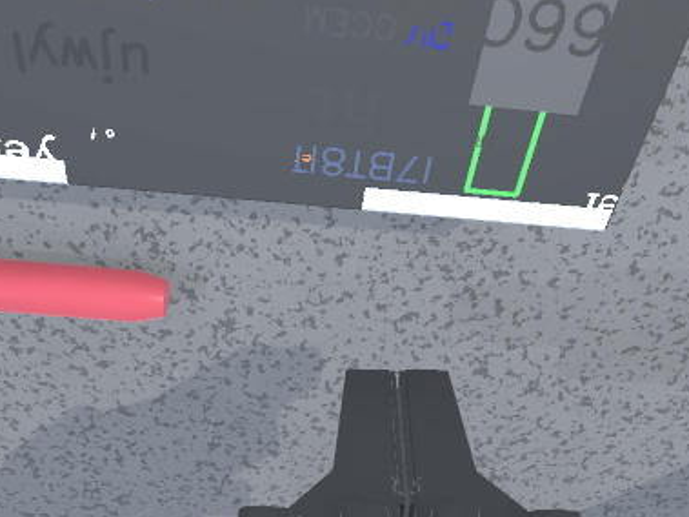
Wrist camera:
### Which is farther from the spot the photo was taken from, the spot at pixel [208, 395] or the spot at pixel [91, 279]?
That would be the spot at pixel [208, 395].

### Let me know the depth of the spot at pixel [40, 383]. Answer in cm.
I'd say 16.1 cm.

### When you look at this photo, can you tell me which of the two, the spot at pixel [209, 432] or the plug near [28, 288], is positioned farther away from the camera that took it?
The spot at pixel [209, 432] is the farther one.

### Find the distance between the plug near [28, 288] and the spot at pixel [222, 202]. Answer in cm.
Close to 4.2 cm.

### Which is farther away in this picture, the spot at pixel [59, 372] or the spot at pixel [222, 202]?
the spot at pixel [59, 372]

